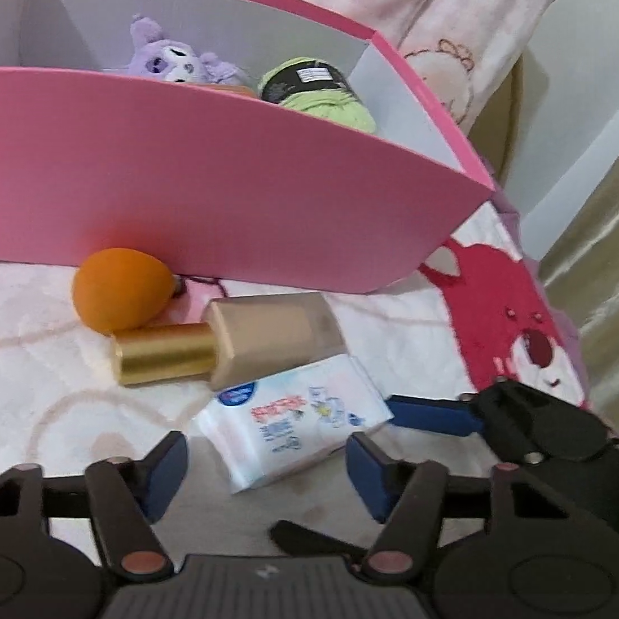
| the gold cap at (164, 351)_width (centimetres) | 2.3 |
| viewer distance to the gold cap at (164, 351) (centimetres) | 17.6 |
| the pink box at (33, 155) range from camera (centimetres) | 12.9 |
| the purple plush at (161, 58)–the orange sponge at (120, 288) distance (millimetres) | 190 |
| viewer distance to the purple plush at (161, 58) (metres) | 0.240 |
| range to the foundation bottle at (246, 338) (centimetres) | 18.5 |
